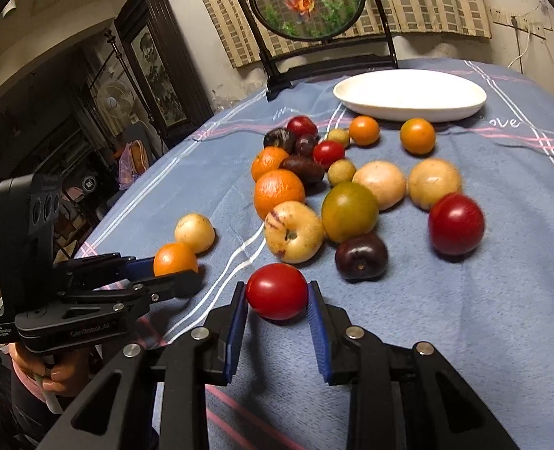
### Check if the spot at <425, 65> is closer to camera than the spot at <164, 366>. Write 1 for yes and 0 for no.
0

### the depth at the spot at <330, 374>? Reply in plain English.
About 6 centimetres from the camera.

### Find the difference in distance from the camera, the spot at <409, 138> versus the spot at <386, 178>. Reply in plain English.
That's about 4 centimetres.

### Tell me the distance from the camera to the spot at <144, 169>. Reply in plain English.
176 centimetres from the camera.

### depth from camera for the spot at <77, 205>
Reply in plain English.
Roughly 201 centimetres.

